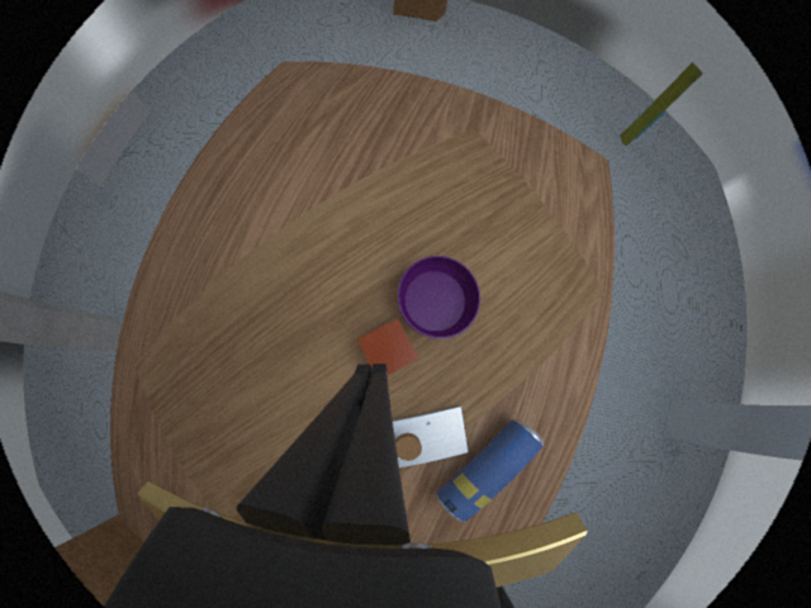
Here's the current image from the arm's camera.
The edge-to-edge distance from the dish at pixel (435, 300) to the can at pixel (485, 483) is 12 cm.
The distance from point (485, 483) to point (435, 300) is 22 cm.
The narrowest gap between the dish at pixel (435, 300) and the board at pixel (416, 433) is 8 cm.
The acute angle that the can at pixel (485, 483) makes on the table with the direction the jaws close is 42 deg.
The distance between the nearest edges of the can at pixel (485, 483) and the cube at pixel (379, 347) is 14 cm.
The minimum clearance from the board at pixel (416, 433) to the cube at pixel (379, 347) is 5 cm.
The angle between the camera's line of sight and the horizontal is 80 deg.
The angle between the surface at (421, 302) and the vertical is 90 deg.
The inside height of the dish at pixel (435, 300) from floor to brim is 3 cm.
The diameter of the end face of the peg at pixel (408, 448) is 3 cm.
